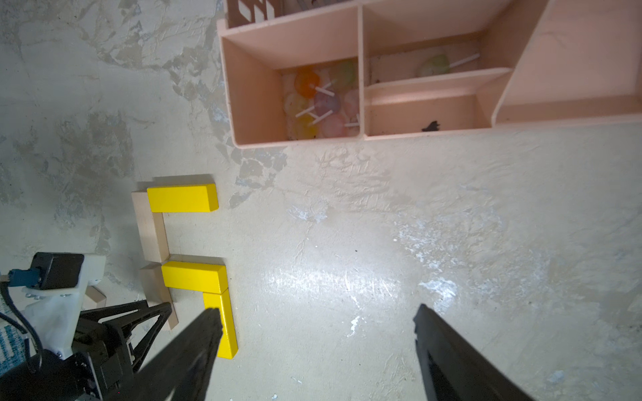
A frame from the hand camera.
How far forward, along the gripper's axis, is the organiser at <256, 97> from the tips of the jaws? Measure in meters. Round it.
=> 0.12 m
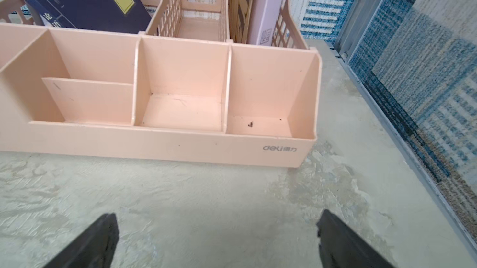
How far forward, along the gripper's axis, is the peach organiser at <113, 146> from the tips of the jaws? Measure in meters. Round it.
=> 0.10 m
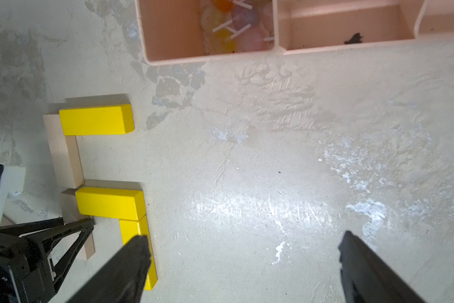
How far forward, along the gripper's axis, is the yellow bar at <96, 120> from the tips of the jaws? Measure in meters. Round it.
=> 0.18 m
